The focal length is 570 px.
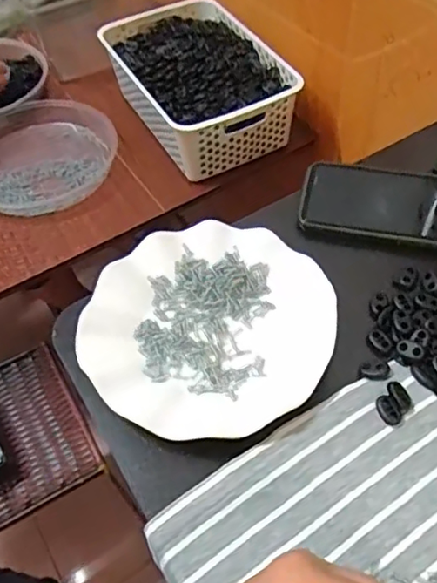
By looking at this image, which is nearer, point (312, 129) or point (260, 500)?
point (260, 500)

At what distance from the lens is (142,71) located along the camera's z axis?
0.860m

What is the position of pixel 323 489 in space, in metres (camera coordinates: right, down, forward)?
(0.069, 0.127, 0.369)

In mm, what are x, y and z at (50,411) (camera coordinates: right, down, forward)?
(-255, 183, 898)

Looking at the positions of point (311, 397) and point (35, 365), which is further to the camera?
point (35, 365)

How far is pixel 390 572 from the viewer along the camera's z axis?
337 millimetres

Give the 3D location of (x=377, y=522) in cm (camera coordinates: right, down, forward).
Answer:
(10.0, 14.4, 35.5)

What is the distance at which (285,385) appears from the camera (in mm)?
403

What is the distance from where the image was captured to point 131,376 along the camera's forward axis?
0.419 metres

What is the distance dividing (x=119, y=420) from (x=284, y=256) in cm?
18.3

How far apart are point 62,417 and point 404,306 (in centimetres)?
61.4

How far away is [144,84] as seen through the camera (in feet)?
2.785

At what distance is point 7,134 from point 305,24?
504 millimetres

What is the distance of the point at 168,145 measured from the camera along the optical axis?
84.9 centimetres

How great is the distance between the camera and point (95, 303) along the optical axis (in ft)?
1.467

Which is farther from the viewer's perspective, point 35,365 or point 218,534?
point 35,365

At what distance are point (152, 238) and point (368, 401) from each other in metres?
0.216

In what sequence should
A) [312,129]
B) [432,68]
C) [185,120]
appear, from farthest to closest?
[312,129] → [185,120] → [432,68]

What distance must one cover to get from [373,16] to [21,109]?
0.581m

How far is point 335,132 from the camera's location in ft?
2.845

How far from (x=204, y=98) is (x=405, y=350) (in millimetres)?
548

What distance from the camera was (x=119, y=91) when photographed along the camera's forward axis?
98.6 cm

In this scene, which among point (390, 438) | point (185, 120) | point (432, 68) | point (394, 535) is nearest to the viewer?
point (394, 535)
